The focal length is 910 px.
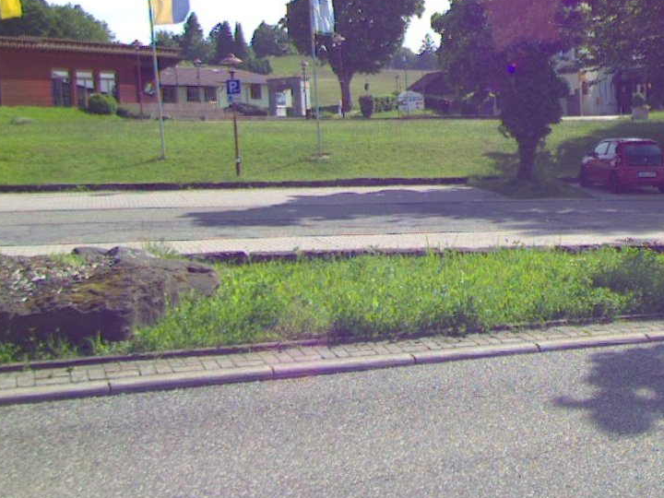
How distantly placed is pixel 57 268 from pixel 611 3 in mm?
25220

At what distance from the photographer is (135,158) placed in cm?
2875

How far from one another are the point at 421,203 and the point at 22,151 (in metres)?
14.2

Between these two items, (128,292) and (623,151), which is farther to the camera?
(623,151)

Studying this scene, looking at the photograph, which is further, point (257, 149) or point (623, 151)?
point (257, 149)

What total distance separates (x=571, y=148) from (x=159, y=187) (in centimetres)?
1418

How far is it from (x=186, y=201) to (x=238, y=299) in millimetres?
14100

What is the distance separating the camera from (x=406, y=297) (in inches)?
292

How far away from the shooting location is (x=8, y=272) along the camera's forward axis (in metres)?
7.09

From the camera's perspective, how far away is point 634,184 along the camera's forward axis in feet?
80.7

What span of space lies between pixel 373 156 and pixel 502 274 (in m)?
21.5

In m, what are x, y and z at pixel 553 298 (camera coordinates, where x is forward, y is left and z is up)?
(7.54, -1.87, -0.40)

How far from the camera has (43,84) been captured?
70069 millimetres

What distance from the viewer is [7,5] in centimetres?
2788

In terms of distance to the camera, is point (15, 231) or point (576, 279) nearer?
point (576, 279)

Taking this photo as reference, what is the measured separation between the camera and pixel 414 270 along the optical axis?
26.9ft

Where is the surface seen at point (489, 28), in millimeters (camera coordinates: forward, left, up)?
(24527, -4378, 5896)

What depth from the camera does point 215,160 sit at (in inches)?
1141

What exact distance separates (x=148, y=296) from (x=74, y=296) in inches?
23.6

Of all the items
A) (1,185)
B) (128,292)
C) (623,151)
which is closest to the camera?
(128,292)

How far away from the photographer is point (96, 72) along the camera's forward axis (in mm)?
74447

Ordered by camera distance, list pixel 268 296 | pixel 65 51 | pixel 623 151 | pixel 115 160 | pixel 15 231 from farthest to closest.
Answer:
pixel 65 51 → pixel 115 160 → pixel 623 151 → pixel 15 231 → pixel 268 296

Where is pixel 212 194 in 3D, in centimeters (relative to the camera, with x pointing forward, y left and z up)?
(2260, 283, 131)
